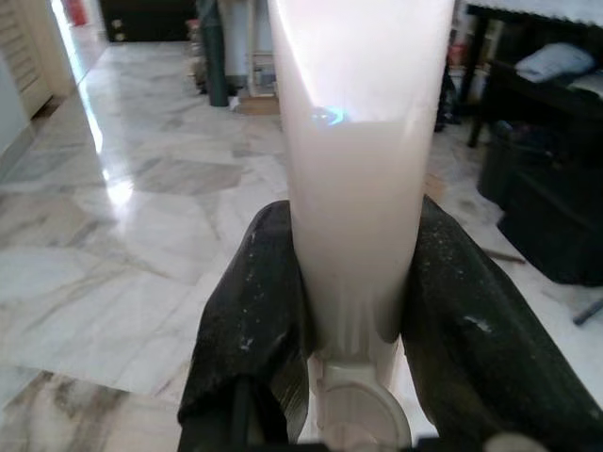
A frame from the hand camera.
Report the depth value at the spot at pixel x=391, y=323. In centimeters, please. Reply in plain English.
It's 7.0 cm away.

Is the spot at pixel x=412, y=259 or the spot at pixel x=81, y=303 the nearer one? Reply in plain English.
That's the spot at pixel x=412, y=259.

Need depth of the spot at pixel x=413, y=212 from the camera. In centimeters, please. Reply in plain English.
The camera is 6.0 cm from the spot at pixel x=413, y=212.

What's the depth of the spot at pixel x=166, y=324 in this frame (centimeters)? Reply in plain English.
Maybe 102.7 cm.

